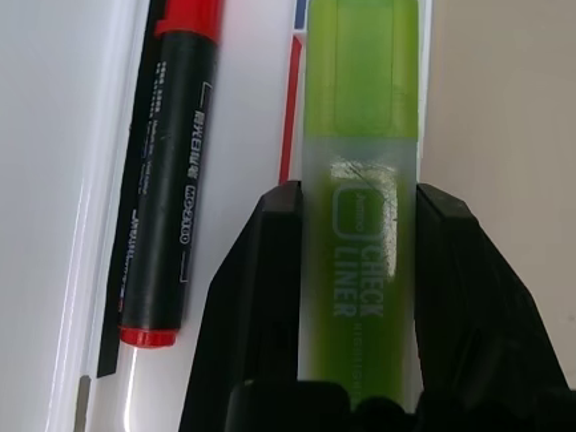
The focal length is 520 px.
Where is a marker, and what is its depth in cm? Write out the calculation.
Pixel: (190, 27)
Edge pixels: (147, 142), (202, 149)
Apparent span = sqrt((202 - 147)^2 + (149 - 142)^2) = 55 px
True span ≈ 1.6 cm
Distance = focal length * true span / apparent span = 520 * 1.6 / 55 = 15.1 cm
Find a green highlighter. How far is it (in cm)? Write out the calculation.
Pixel: (359, 149)
Edge pixels: (304, 196), (415, 199)
Apparent span = sqrt((415 - 304)^2 + (199 - 196)^2) = 111 px
True span ≈ 2.2 cm
Distance = focal length * true span / apparent span = 520 * 2.2 / 111 = 10.3 cm
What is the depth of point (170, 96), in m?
0.155
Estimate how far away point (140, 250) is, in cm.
14.9
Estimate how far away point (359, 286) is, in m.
0.101
